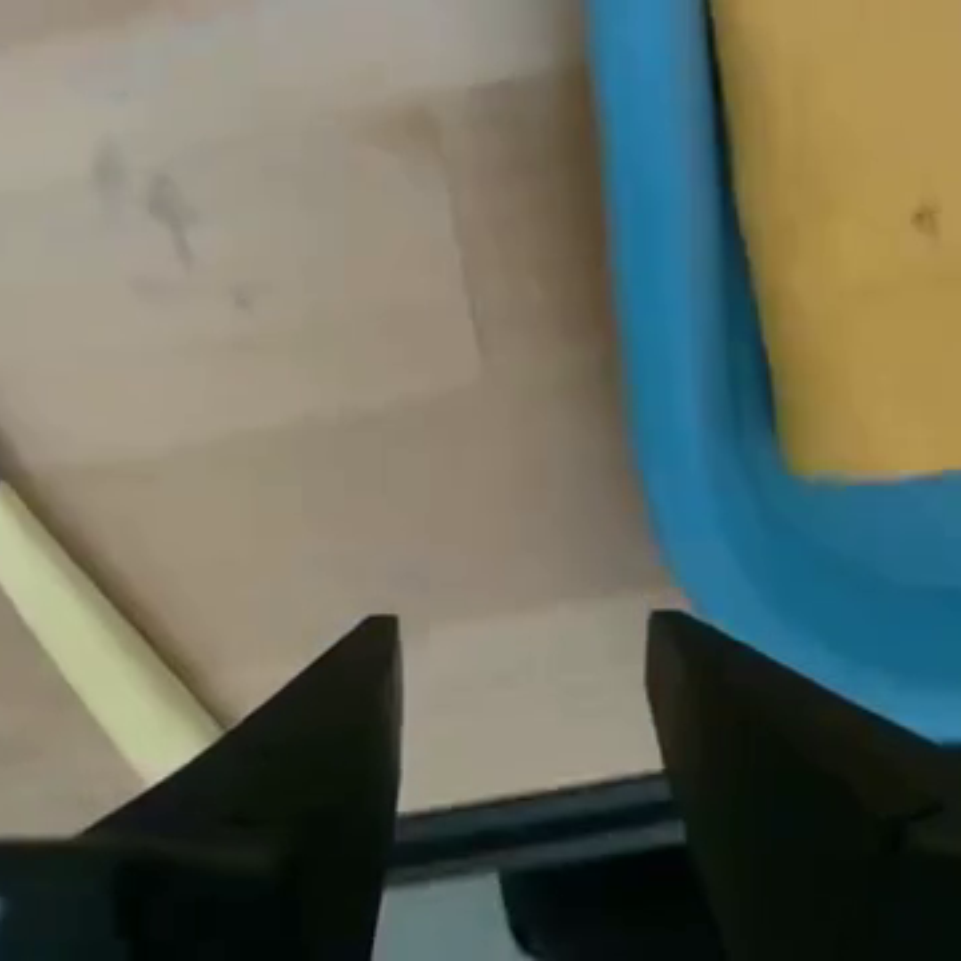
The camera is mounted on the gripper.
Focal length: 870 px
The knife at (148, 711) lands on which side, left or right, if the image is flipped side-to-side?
right
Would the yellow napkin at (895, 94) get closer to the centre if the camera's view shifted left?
no
